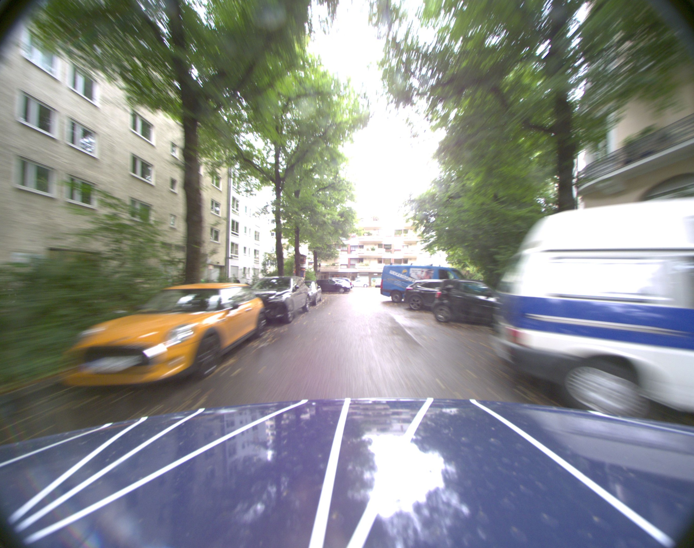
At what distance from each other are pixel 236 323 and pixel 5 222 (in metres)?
12.8

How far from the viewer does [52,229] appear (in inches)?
442

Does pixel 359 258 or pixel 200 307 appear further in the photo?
pixel 359 258

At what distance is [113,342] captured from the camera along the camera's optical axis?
10.9ft

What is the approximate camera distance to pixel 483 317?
25.1 feet

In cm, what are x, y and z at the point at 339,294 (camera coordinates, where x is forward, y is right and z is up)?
(2368, -87, -172)

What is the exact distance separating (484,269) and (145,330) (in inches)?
606

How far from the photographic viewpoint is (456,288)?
828cm

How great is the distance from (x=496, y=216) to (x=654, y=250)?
13044 millimetres

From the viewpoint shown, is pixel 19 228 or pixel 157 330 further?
pixel 19 228

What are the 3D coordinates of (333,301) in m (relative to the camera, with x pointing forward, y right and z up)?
(17.30, -1.08, -1.75)

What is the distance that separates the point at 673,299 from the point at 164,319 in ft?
21.4

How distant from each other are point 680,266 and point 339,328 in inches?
270

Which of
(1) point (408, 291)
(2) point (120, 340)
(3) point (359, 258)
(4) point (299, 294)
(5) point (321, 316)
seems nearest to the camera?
(2) point (120, 340)

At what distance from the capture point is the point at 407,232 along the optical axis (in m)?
44.5

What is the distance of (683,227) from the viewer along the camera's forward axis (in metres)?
2.44

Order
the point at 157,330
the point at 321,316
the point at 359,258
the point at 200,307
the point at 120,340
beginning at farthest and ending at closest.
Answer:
the point at 359,258 → the point at 321,316 → the point at 200,307 → the point at 157,330 → the point at 120,340

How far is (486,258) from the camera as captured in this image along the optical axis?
14799mm

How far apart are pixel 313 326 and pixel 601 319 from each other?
23.2ft

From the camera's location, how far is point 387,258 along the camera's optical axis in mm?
51231

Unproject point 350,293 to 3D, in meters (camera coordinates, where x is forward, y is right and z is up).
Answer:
(25.19, 0.21, -1.70)

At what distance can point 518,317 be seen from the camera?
9.27 ft
